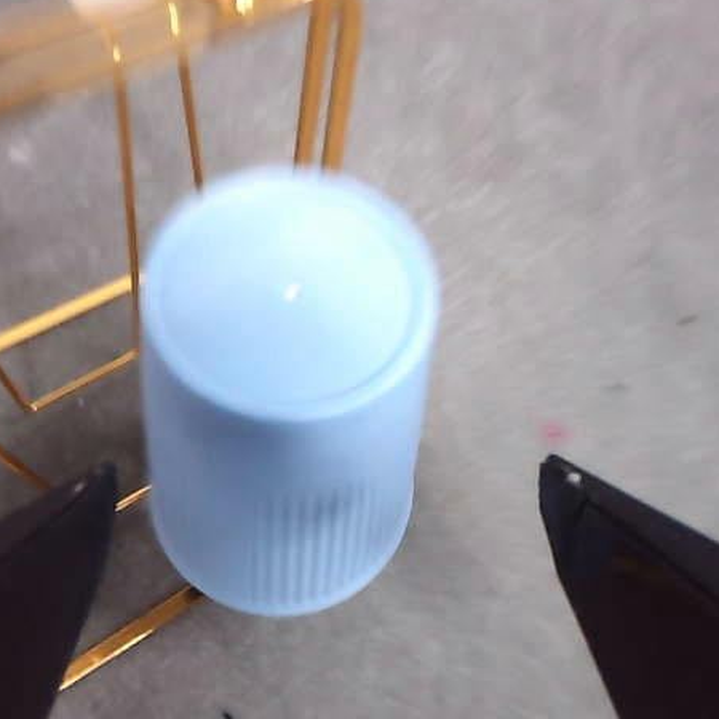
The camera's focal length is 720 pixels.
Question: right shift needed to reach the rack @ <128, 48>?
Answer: no

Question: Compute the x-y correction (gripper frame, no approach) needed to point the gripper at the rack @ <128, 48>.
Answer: left 0.043 m / up 0.075 m

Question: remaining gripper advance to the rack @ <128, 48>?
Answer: 0.053 m

